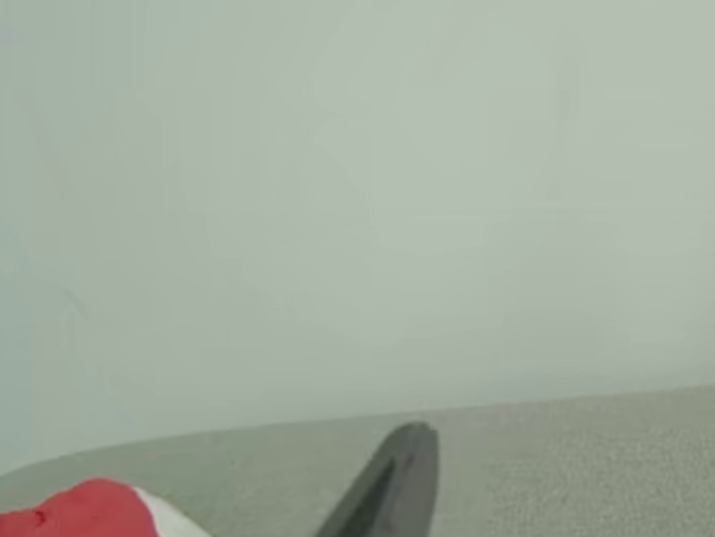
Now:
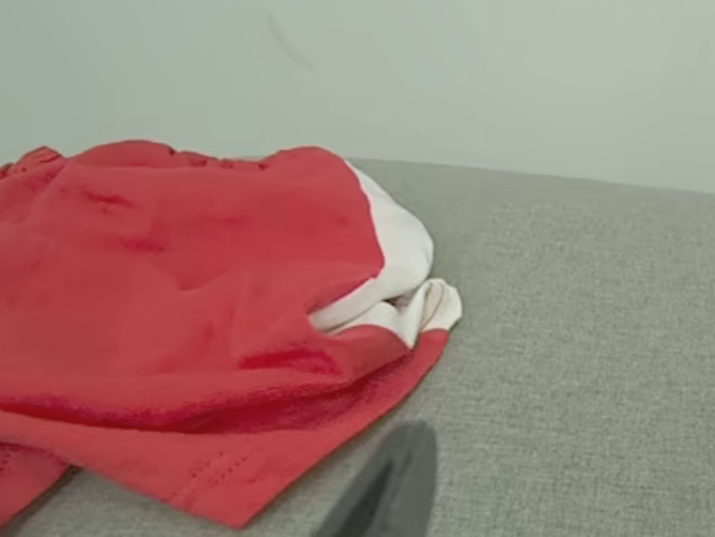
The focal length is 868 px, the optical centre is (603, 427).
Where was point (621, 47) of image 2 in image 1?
[446, 253]
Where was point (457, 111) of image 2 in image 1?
[286, 346]
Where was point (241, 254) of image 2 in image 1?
out of view
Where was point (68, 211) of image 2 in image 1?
out of view
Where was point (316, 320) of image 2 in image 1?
out of view
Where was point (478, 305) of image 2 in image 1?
out of view
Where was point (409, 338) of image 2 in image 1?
out of view
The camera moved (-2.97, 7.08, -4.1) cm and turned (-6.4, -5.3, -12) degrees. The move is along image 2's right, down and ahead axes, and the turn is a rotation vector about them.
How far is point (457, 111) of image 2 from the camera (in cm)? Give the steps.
Match in image 1: (286, 346)
Lens distortion: small
Corrected for the turn = (286, 346) rotated by (6.4, 5.3, 12) degrees = (402, 195)
Shift in y = 195 - 111 = 84 px
Pixels from centre = 195 - 427 = -232 px
Depth = (focal length * move down - pixels from centre * move ahead) / shift = (868 * 7.08 - (-232) * (-4.1)) / 84 = (6145.44 - 951.2) / 84 = 5194.24 / 84 = 61.8 cm
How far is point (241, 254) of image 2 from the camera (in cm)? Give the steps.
Match in image 1: out of view, so can't triangulate
Depth by eye ≈ 32.9 cm
